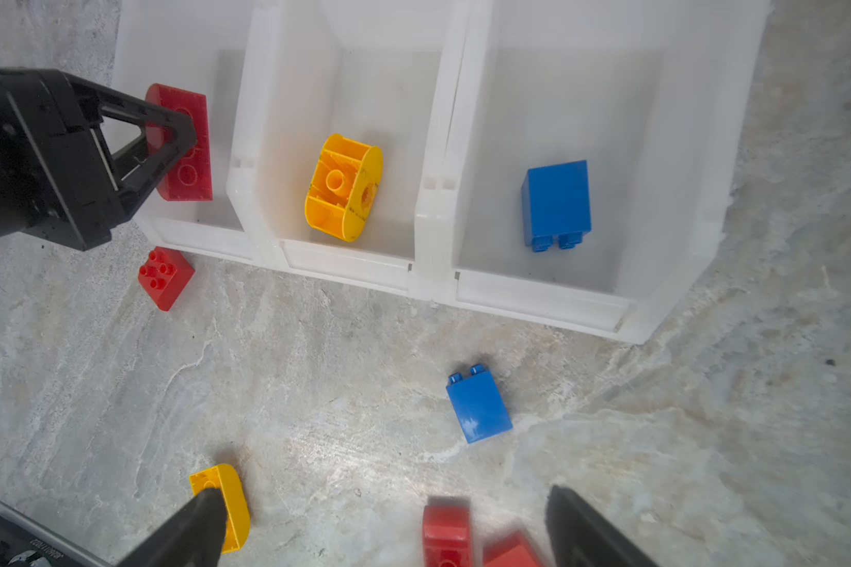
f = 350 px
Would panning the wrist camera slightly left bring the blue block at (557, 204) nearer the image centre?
No
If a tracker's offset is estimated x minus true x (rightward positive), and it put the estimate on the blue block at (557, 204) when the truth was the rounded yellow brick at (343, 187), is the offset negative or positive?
Positive
